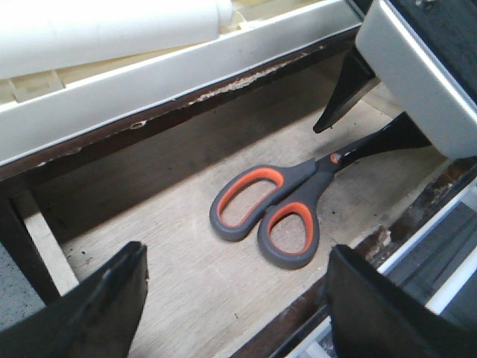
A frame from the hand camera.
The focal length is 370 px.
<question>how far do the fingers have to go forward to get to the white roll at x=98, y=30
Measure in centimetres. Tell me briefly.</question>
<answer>Estimated 8.3 centimeters.</answer>
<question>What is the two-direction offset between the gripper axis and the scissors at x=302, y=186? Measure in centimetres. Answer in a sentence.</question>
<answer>To center the scissors at x=302, y=186 on the tool axis, the gripper moves 5.0 centimeters to the right and 4.1 centimeters down.</answer>
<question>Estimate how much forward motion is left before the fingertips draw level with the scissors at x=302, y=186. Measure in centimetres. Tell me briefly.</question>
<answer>Looks like 15.6 centimeters.</answer>
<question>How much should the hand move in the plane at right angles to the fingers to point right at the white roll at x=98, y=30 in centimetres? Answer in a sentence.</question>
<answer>You'd go 6.3 centimeters to the left and 6.9 centimeters up.</answer>
